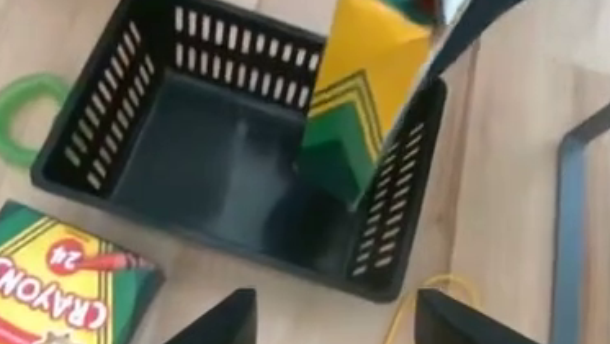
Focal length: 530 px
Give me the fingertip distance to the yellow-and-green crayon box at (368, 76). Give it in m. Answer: 0.066 m.
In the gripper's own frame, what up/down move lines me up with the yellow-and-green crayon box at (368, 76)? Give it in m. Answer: 0.041 m up.
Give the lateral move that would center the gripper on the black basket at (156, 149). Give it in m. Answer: 0.082 m to the left.
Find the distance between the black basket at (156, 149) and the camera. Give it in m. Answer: 0.273 m.
